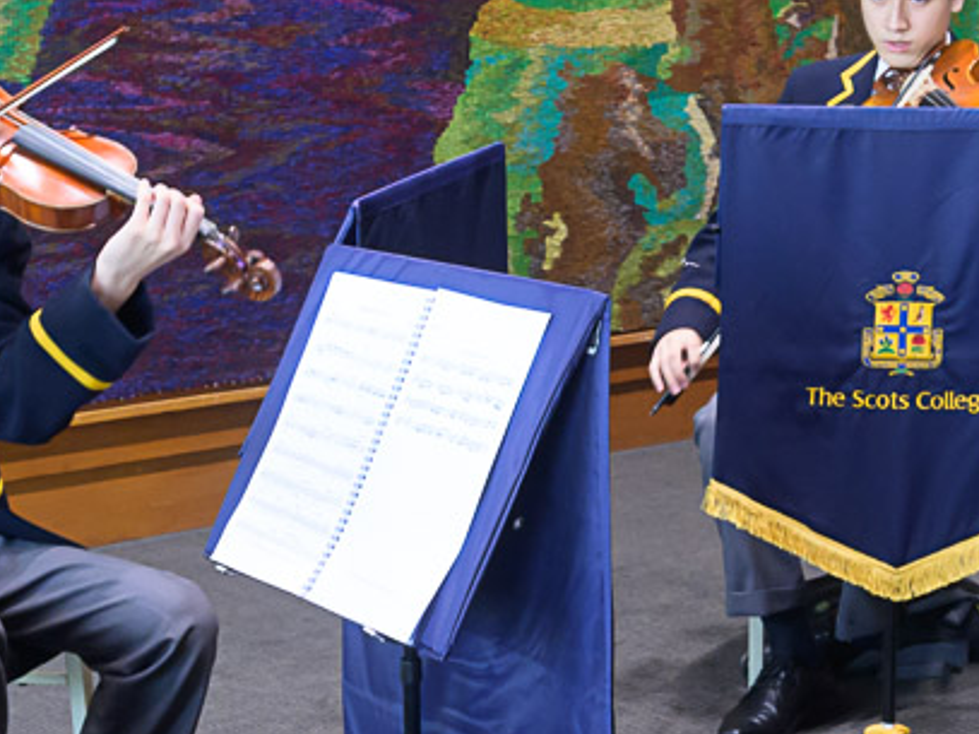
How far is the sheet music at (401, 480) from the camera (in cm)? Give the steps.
Endpoints: (450, 287), (314, 604)
Real size ≈ 28.4 cm
Size in the image = √((450 − 314)² + (604 − 287)²) = 345 px
Focal length ≈ 2370 px
Distance from the camera = focal length × real size / size in the image = 2370 × 28.4 / 345 = 195.1 cm
